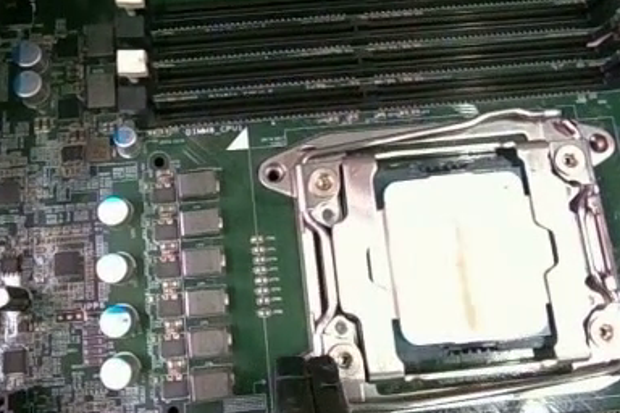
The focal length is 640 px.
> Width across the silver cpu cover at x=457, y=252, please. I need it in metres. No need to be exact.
0.08 metres
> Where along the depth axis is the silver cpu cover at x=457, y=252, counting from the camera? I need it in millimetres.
167 millimetres
